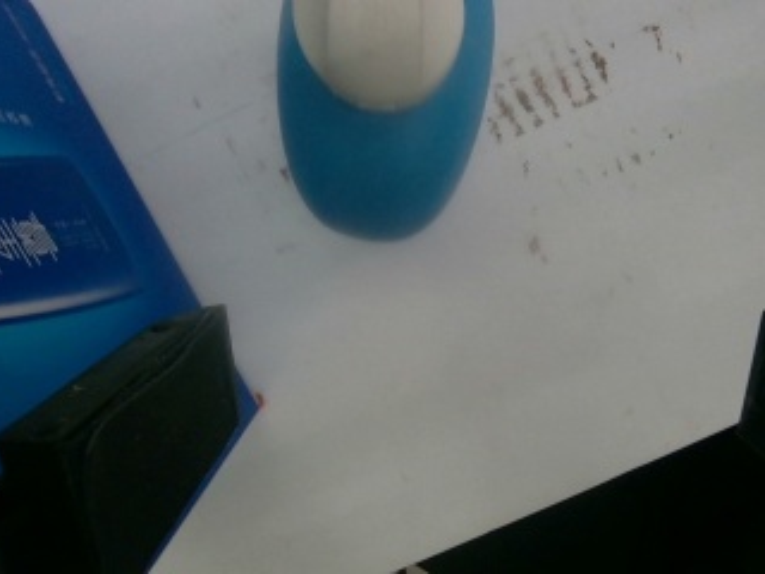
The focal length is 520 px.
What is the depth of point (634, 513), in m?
0.35
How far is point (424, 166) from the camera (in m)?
0.13
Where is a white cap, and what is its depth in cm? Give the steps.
Location: (381, 44)
Endpoints: (307, 56), (455, 56)
Span in the image = 455 - 307 = 148 px
Real span ≈ 2.9 cm
Depth = focal length × real span / span in the image = 520 × 2.9 / 148 = 10.2 cm
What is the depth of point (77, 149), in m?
0.24
